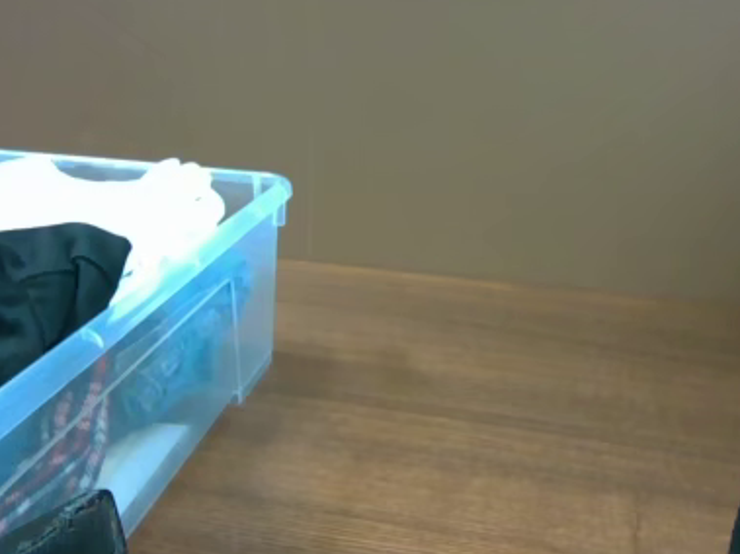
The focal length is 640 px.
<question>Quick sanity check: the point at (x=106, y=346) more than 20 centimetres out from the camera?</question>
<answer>Yep.</answer>
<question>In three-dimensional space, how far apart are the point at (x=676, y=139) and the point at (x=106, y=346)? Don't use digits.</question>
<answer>Forty-eight centimetres.</answer>
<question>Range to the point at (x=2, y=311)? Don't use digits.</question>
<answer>Twenty-five centimetres.</answer>
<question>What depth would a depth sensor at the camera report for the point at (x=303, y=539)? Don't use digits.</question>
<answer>Thirty-three centimetres.</answer>
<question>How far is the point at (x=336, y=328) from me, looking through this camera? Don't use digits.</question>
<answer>Fifty-four centimetres.</answer>
